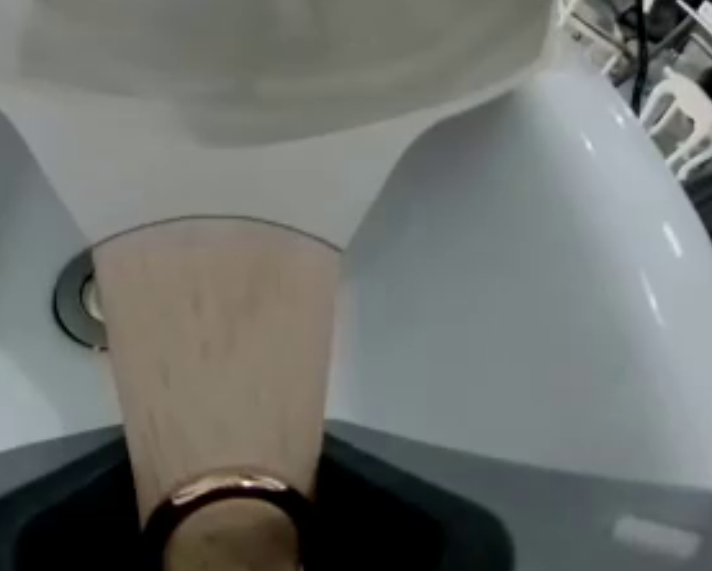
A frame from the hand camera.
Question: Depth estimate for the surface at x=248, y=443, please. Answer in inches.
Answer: approximately 2.9in

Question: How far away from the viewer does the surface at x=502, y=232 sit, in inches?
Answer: approximately 6.7in

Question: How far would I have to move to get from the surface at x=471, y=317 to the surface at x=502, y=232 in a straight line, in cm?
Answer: approximately 3.8cm

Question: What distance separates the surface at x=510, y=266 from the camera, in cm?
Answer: approximately 16.9cm

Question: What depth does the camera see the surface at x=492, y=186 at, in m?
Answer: approximately 0.171m

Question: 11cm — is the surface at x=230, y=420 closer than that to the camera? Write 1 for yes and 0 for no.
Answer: 1

